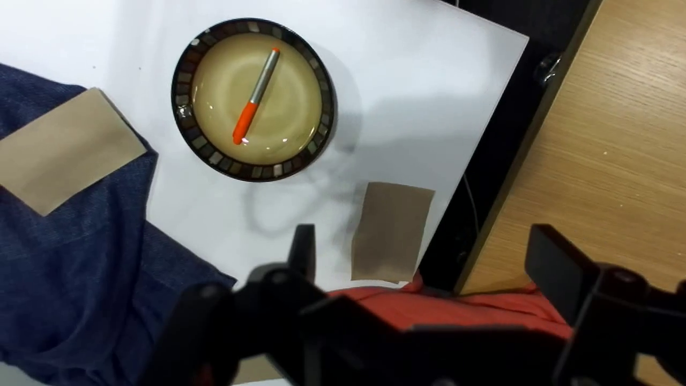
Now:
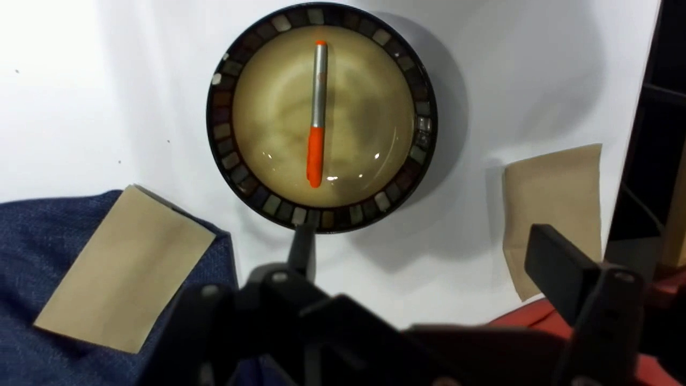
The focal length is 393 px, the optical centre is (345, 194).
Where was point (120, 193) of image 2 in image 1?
[84, 90]
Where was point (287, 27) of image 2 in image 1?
[256, 30]
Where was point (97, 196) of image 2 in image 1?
[64, 84]
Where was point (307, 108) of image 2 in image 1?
[250, 87]
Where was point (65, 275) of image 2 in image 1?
[10, 133]
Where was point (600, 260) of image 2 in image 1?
[412, 275]
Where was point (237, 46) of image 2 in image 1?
[218, 27]
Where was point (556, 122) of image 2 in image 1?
[410, 165]
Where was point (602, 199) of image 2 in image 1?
[425, 230]
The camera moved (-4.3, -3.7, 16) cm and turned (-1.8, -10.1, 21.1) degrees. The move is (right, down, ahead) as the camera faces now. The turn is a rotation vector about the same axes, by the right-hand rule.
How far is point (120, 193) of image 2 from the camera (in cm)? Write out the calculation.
Same point in image 1: (84, 90)
Lens distortion: small
With the camera's turn undone = (84, 90) rotated by (1.8, 10.1, -21.1) degrees = (153, 168)
Parallax in x = 153 − 120 = 33 px
Pixels from centre = 153 − 345 = -192 px
Depth = (focal length × move right − pixels from centre × move ahead) / parallax = (393 × (-4.3) − (-192) × 16) / 33 = (-1689.9 − (-3072)) / 33 = 1382.1 / 33 = 41.9 cm
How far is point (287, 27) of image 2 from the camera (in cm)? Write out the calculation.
Same point in image 1: (256, 30)
Lens distortion: small
With the camera's turn undone = (256, 30) rotated by (1.8, 10.1, -21.1) degrees = (271, 52)
Parallax in y = 52 − 27 = 25 px
Pixels from centre = 52 − 194 = -142 px
Depth = (focal length × move down − pixels from centre × move ahead) / parallax = (393 × (-3.7) − (-142) × 16) / 25 = (-1454.1 − (-2272)) / 25 = 817.9 / 25 = 32.7 cm
